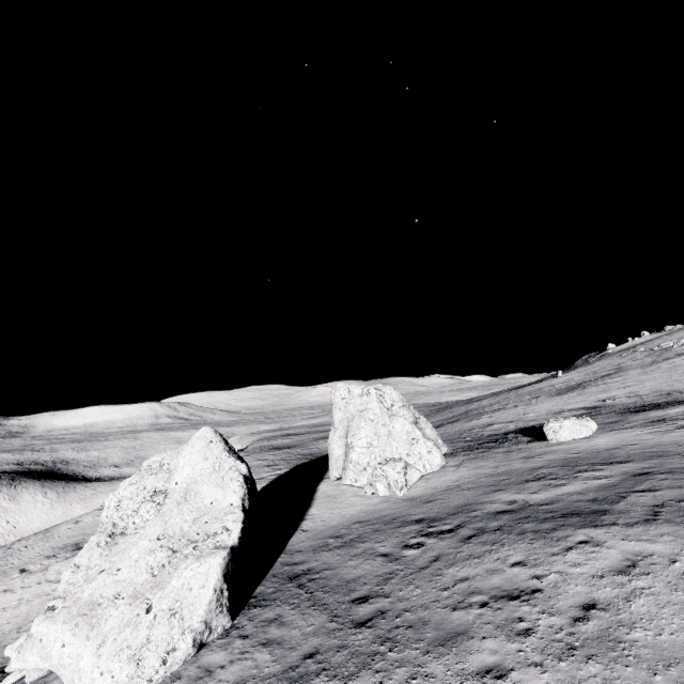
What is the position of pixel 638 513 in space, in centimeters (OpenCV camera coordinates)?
(795, 460, 916)

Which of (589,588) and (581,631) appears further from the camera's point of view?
(589,588)

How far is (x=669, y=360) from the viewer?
1575 inches

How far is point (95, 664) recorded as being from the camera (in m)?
8.19

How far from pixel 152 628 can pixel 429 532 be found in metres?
8.44

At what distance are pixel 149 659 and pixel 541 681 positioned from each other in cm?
859

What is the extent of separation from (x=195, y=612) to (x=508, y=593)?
7.82 metres

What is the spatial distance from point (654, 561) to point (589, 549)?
1.18 metres

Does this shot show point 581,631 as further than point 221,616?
No

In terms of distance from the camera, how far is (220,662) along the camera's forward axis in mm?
8312

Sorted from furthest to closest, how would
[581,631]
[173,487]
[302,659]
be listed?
[173,487] > [302,659] > [581,631]

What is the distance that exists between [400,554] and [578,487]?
6877 millimetres

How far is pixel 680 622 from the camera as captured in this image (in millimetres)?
5809

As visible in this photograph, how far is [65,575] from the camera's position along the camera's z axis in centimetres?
1023

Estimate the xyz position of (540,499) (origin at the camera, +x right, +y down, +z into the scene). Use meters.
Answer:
(6.98, 5.55, 12.04)

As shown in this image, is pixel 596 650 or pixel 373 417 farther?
pixel 373 417

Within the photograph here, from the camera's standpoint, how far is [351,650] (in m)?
7.43

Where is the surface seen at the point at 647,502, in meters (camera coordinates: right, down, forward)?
(8.65, 4.56, 9.70)

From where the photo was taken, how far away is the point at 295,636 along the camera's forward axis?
8.50 meters

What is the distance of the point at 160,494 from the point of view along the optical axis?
41.8ft

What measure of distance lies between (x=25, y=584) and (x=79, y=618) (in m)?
20.9

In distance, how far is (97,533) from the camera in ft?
38.2

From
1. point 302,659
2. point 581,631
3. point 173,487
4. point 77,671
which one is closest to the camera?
point 581,631
